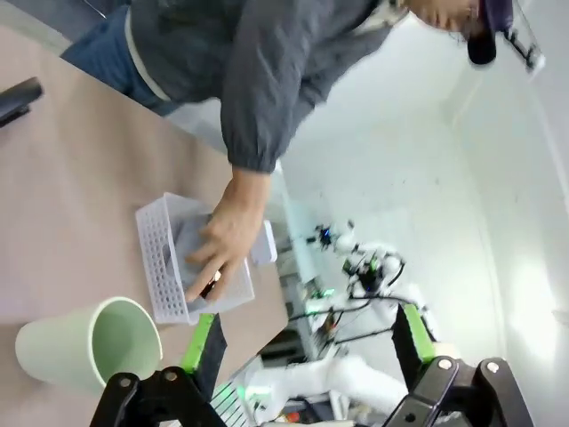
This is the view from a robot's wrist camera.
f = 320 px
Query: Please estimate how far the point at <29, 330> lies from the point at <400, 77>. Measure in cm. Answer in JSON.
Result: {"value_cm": 320}
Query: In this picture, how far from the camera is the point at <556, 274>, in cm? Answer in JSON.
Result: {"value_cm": 184}
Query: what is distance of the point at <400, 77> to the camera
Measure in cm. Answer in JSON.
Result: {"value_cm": 274}
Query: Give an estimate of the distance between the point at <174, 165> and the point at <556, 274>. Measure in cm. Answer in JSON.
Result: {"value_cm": 269}
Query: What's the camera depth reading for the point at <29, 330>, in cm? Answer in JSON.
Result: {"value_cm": 23}
